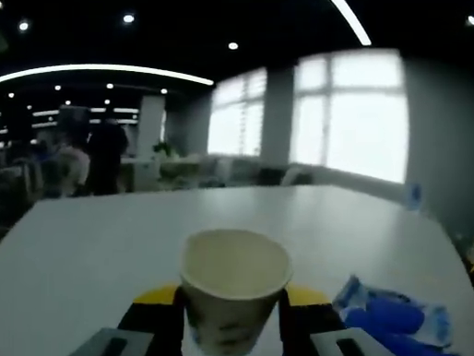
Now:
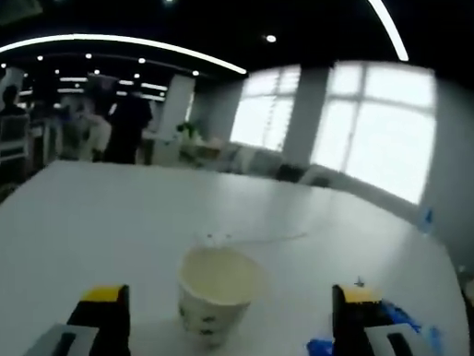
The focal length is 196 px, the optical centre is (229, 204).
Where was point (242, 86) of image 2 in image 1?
[211, 97]
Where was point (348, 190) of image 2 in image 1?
[330, 183]
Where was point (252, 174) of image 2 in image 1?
[234, 184]
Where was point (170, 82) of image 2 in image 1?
[140, 104]
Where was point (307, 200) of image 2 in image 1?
[292, 201]
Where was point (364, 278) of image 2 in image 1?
[359, 268]
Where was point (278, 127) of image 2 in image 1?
[252, 133]
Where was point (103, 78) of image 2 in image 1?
[75, 109]
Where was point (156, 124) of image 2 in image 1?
[133, 147]
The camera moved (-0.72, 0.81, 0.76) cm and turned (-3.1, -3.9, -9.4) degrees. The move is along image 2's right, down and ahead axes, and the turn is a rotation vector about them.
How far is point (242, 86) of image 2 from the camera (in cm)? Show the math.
Same point in image 1: (211, 97)
Lens distortion: too large to triangulate
Depth by eye ≈ 408.5 cm
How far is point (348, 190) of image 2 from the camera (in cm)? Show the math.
Same point in image 1: (330, 183)
Lens distortion: too large to triangulate
Depth by eye ≈ 221.3 cm
